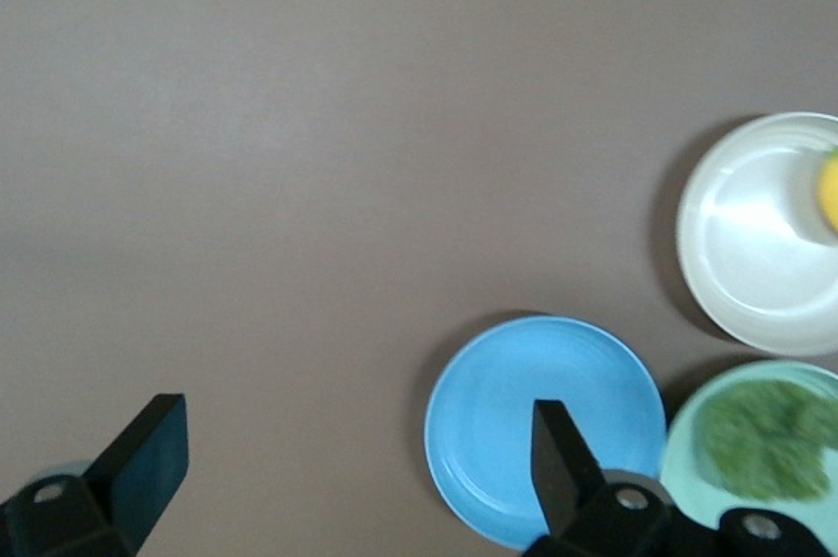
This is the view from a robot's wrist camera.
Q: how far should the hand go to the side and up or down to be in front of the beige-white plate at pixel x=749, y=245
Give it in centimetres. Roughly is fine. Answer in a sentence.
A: Move 31 cm to the right and 0 cm up to align with the beige-white plate at pixel x=749, y=245.
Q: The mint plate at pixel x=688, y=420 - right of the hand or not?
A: Yes
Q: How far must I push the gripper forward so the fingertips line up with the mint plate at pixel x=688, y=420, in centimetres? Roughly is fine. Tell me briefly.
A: The mint plate at pixel x=688, y=420: 31 cm.
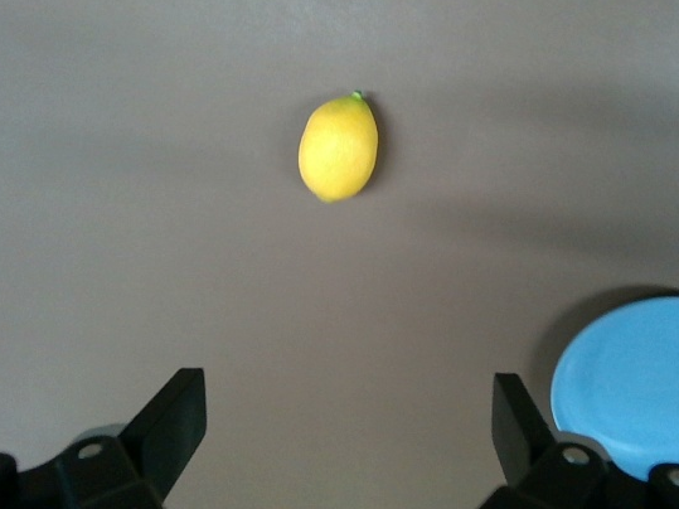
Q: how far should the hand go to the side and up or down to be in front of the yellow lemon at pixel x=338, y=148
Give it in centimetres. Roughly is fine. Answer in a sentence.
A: Move 2 cm to the left and 9 cm up to align with the yellow lemon at pixel x=338, y=148.
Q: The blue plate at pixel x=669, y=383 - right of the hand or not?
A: Yes
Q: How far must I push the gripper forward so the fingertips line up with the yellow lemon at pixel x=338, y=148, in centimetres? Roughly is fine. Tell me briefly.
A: The yellow lemon at pixel x=338, y=148: 22 cm.
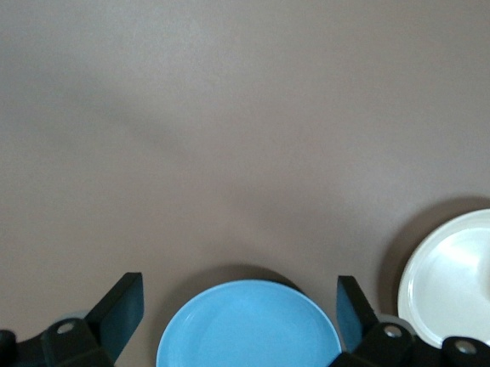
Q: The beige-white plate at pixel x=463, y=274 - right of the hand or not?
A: Yes
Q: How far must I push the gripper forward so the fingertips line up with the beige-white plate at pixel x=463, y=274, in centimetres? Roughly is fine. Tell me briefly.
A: The beige-white plate at pixel x=463, y=274: 19 cm.
